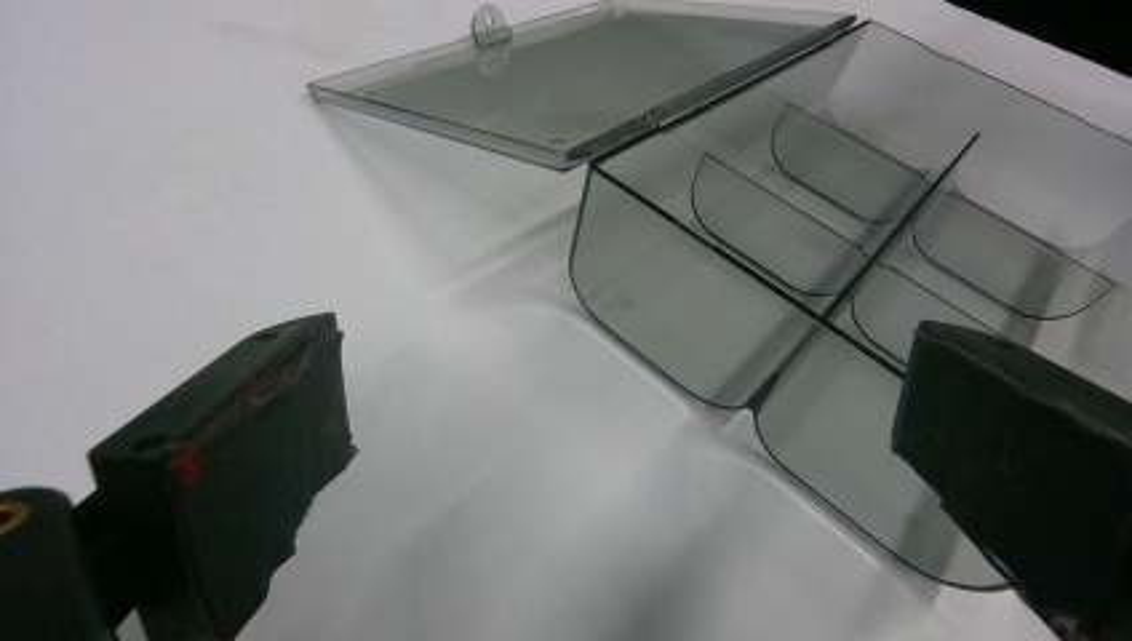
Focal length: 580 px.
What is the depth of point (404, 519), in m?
0.117
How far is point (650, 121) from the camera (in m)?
0.147
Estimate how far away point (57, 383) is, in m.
0.123
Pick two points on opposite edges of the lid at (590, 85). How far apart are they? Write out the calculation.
Real span ~ 14.9 cm
Endpoints: (316, 97), (751, 78)
Apparent span = sqrt((751 - 316)**2 + (97 - 78)**2) = 435 px
